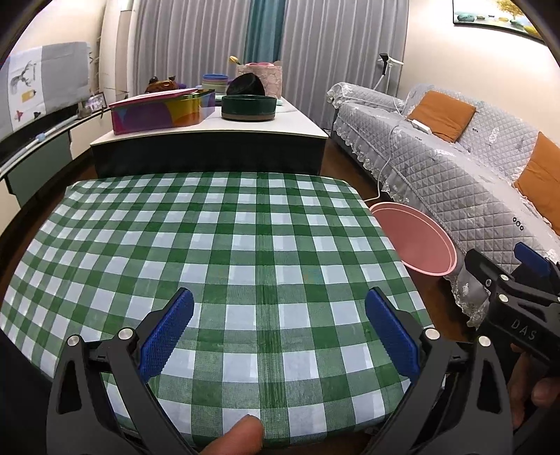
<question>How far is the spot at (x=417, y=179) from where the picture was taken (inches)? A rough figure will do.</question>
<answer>30 inches.</answer>
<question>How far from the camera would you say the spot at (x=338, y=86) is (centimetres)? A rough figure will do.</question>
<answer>It's roughly 149 centimetres from the lens.</answer>
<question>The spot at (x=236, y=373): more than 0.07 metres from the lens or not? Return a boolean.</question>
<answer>true</answer>
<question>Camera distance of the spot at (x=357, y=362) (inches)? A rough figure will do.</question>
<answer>About 7 inches.</answer>
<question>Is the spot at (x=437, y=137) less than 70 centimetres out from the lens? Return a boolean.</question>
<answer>false</answer>
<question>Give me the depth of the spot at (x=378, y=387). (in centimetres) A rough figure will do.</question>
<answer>I'd say 15 centimetres.</answer>
